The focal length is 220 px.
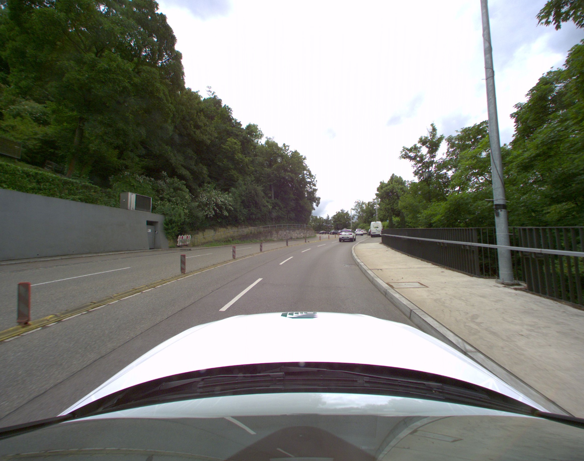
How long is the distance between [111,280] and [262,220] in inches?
1096

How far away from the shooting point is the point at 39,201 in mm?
10839

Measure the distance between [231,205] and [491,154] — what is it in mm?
24703

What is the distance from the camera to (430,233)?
8487 millimetres

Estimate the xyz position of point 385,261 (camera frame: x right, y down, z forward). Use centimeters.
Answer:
(373, 135, 912)

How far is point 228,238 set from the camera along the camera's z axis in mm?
26862

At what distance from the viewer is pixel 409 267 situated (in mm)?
7647

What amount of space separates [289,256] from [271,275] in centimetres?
543

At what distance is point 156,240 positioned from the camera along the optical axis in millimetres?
17715

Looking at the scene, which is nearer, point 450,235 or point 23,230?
point 450,235

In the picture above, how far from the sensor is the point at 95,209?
1342 cm

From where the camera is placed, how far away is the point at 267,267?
9.16m

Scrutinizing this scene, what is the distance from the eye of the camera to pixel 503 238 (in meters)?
5.13

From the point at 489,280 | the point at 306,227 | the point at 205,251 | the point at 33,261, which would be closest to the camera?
the point at 489,280

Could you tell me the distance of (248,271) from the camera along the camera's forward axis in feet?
27.6

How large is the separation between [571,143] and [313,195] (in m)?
51.5

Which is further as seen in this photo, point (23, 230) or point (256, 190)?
point (256, 190)

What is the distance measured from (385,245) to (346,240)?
42.1ft

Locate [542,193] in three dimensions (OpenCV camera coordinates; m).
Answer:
(7.68, -1.11, 6.81)

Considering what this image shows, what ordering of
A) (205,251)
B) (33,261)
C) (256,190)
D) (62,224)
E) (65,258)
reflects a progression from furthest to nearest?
(256,190) > (205,251) > (62,224) > (65,258) > (33,261)

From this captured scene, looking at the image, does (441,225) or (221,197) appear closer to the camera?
(441,225)

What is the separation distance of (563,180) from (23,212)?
2137 centimetres

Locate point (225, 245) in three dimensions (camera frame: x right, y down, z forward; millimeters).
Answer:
(-7185, 1642, 22343)
